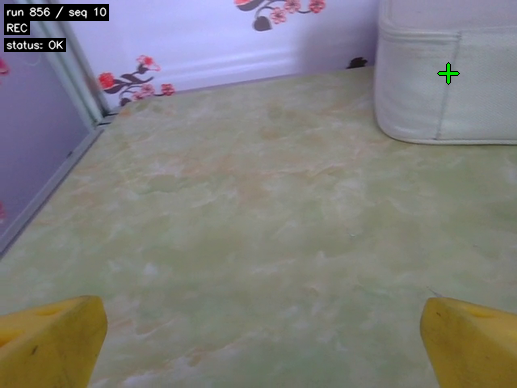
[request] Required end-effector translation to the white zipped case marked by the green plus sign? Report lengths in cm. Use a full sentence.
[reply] To land the fingertips on the white zipped case marked by the green plus sign, translate the gripper 13.5 cm right, 3.7 cm up and 17.9 cm forward.
